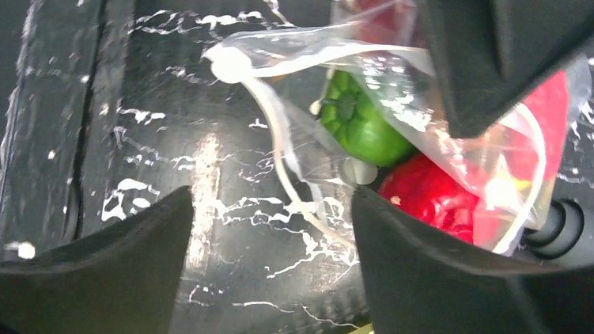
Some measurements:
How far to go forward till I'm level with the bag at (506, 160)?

Around 0.7 inches to go.

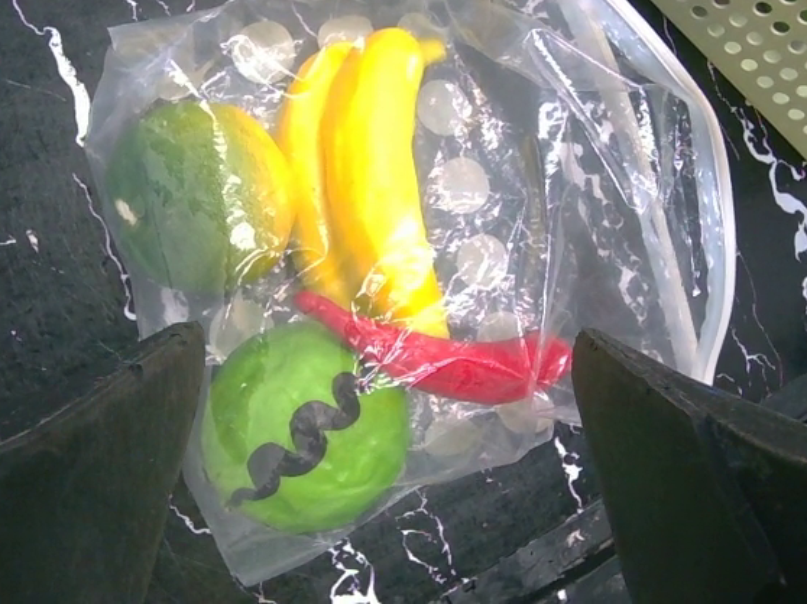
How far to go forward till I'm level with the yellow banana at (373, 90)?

Around 5.0 inches to go.

